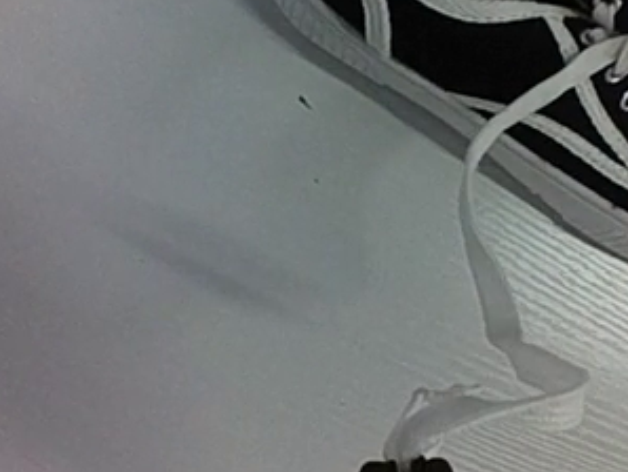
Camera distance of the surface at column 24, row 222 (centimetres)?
That's 27.2 centimetres.
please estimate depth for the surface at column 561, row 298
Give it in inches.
Maybe 10.6 inches.
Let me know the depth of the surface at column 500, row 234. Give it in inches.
About 10.6 inches from the camera.
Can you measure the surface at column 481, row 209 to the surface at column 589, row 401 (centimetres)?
It comes to 9.0 centimetres.
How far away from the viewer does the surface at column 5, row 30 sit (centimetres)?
27.0 centimetres.
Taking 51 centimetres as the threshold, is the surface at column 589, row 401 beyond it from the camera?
nope
